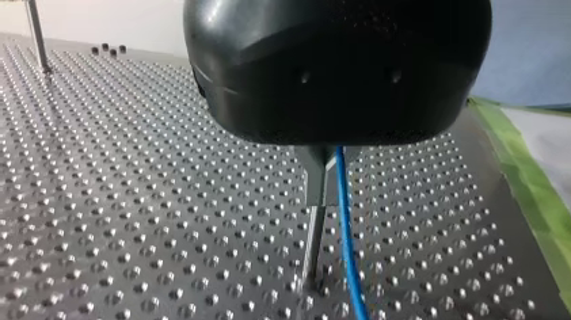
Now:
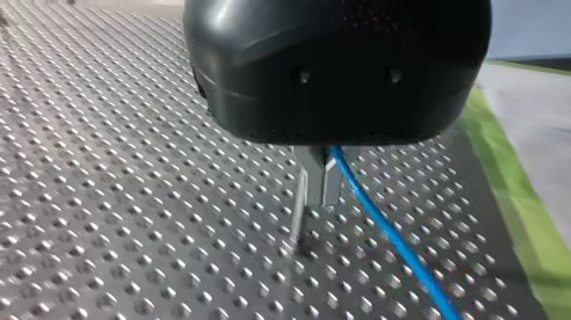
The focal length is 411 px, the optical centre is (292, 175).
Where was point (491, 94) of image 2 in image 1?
[531, 139]
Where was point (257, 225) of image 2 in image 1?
[266, 257]
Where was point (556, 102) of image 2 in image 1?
out of view
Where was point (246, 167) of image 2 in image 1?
[261, 201]
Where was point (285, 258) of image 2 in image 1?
[293, 292]
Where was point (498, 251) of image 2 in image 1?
[538, 296]
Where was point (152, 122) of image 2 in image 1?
[174, 158]
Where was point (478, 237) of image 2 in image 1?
[517, 281]
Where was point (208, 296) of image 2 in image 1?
out of view
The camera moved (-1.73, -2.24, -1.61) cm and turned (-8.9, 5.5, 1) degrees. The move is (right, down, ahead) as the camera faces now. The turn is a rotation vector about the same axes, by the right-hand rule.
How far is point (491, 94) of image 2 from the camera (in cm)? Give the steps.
Match in image 1: (531, 139)
Lens distortion: small
Corrected for the turn = (531, 139) rotated by (8.9, -5.5, -1) degrees = (485, 73)
Parallax in y = 73 - 94 = -21 px
Pixels from centre = 73 - 175 = -102 px
Depth = (focal length * move down - pixels from centre * move ahead) / parallax = (411 * (-2.24) - (-102) * (-1.61)) / (-21) = (-920.64 - 164.22) / (-21) = -1084.86 / (-21) = 51.7 cm
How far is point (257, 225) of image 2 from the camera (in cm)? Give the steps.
Match in image 1: (266, 257)
Lens distortion: small
Corrected for the turn = (266, 257) rotated by (8.9, -5.5, -1) degrees = (228, 193)
Parallax in y = 193 - 225 = -32 px
Pixels from centre = 193 - 175 = 18 px
Depth = (focal length * move down - pixels from centre * move ahead) / parallax = (411 * (-2.24) - 18 * (-1.61)) / (-32) = (-920.64 - (-28.98)) / (-32) = -891.66 / (-32) = 27.9 cm
